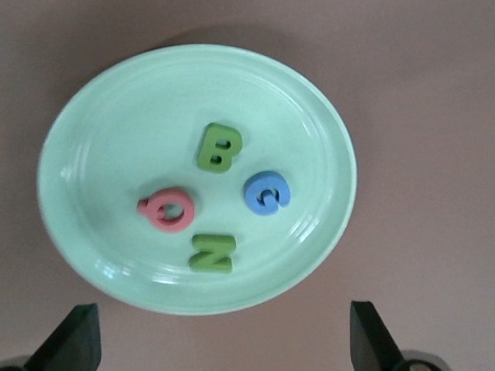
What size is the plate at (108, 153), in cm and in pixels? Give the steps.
Physical size ≈ 19.5 cm
Opposite edges: (37, 180), (356, 180)
Size in pixels = 356 - 37 = 319 px
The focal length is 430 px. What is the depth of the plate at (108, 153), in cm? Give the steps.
Distance from the camera = focal length · physical size / size in pixels = 430 · 19.5 / 319 = 26.3 cm
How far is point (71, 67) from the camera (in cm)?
24.7
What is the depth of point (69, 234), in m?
0.273
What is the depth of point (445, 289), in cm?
36.8
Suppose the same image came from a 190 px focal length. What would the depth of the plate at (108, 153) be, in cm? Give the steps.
Distance from the camera = focal length · physical size / size in pixels = 190 · 19.5 / 319 = 11.6 cm
